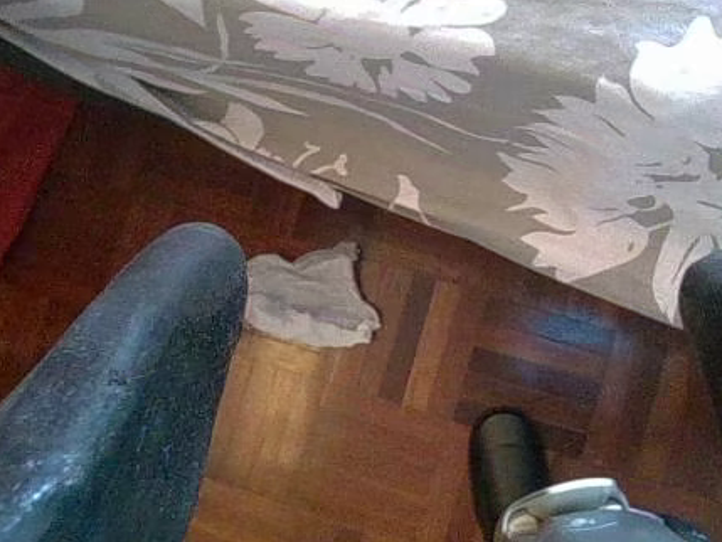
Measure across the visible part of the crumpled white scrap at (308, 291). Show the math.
Actual span ≈ 8.8 cm
Opposite edges: (303, 257), (316, 345)
Apparent span = √((316 - 303)² + (345 - 257)²) = 89 px
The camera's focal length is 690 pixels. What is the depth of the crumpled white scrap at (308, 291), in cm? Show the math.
Distance = focal length · actual span / apparent span = 690 · 8.8 / 89 = 68.2 cm
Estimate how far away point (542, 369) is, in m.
0.664
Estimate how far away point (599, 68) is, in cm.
26.3
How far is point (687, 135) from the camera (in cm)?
27.3
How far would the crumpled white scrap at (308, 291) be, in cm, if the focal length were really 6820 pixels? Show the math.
Distance = focal length · actual span / apparent span = 6820 · 8.8 / 89 = 674.3 cm
